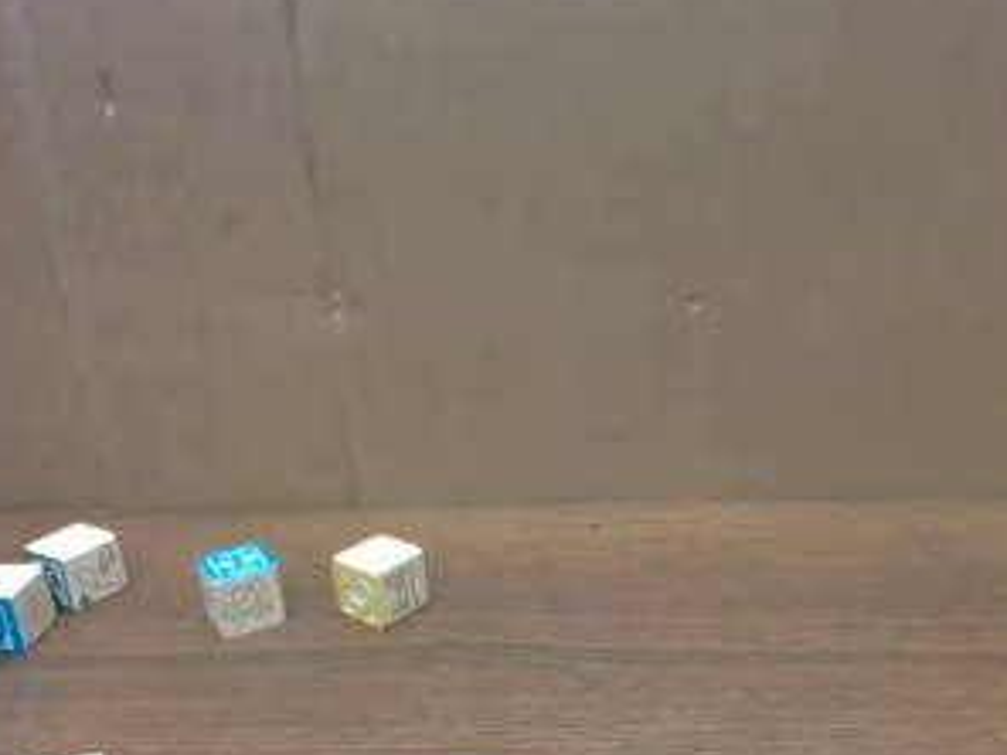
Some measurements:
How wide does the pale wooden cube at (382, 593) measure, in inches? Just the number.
1.7
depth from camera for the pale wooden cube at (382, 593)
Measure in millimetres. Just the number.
505
